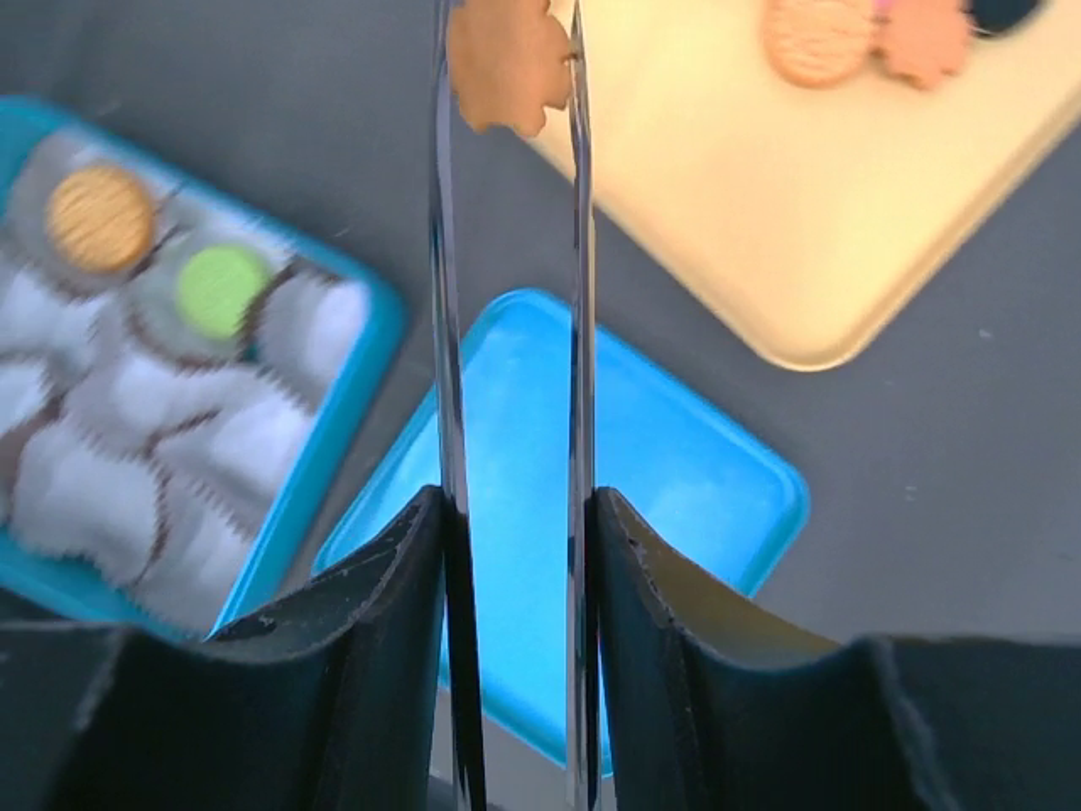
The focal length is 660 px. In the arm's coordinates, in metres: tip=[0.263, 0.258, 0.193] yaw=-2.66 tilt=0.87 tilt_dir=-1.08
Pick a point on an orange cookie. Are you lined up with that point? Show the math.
Orange cookie: at (820, 41)
Where the gripper would land, going straight down: (532, 452)
Offset right in the picture ≈ 0.134 m
Offset up in the picture ≈ 0.193 m
Picture right, in the arm's axes = (cos(yaw), sin(yaw)) = (cos(-2.66), sin(-2.66)) = (-0.886, -0.463)
Picture up, in the arm's axes = (-sin(yaw), cos(yaw)) = (0.463, -0.886)
Move = offset right × picture right + offset up × picture up = 0.134 × (-0.886, -0.463) + 0.193 × (0.463, -0.886) = (-0.029, -0.233) m
New position = tip + move = (0.263, 0.258) + (-0.029, -0.233) = (0.234, 0.025) m
Distance to move = √((-0.029)² + (-0.233)²) = 0.235 m
Lined up (within 0.02 m)? 0.235 ≥ 0.02, so no
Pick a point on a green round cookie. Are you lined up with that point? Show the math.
Green round cookie: at (223, 277)
Where the gripper would land, going straight down: (532, 452)
Offset right in the picture ≈ -0.142 m
Offset up in the picture ≈ 0.080 m
Picture right, in the arm's axes = (cos(yaw), sin(yaw)) = (cos(-2.66), sin(-2.66)) = (-0.886, -0.463)
Picture up, in the arm's axes = (-sin(yaw), cos(yaw)) = (0.463, -0.886)
Move = offset right × picture right + offset up × picture up = -0.142 × (-0.886, -0.463) + 0.080 × (0.463, -0.886) = (0.163, -0.005) m
New position = tip + move = (0.263, 0.258) + (0.163, -0.005) = (0.426, 0.253) m
Distance to move = √(0.163² + (-0.005)²) = 0.163 m
Lined up (within 0.02 m)? 0.163 ≥ 0.02, so no
